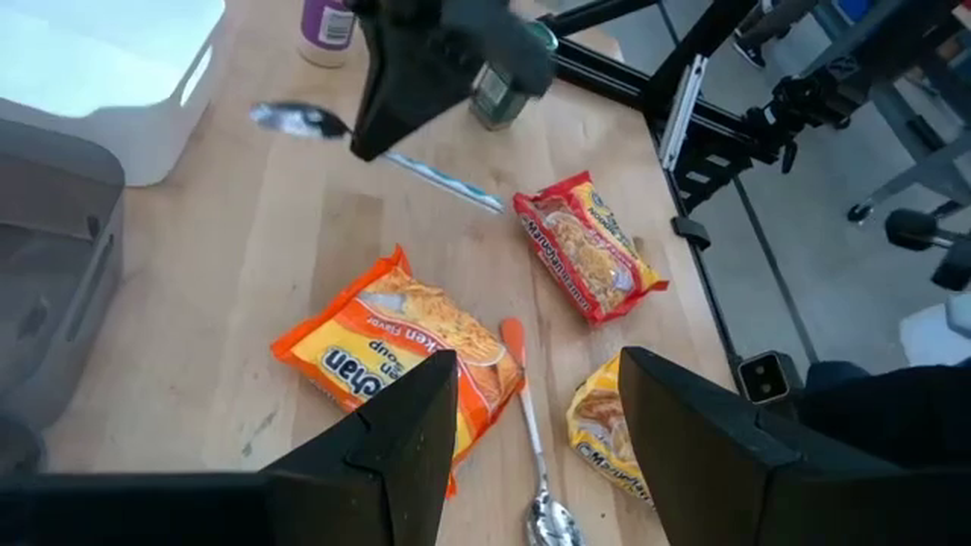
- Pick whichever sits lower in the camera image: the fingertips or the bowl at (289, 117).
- The fingertips
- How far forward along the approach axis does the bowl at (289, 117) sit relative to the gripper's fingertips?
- Approx. 18.1 cm
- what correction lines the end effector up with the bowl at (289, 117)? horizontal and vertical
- 11.9 cm left / 4.7 cm up
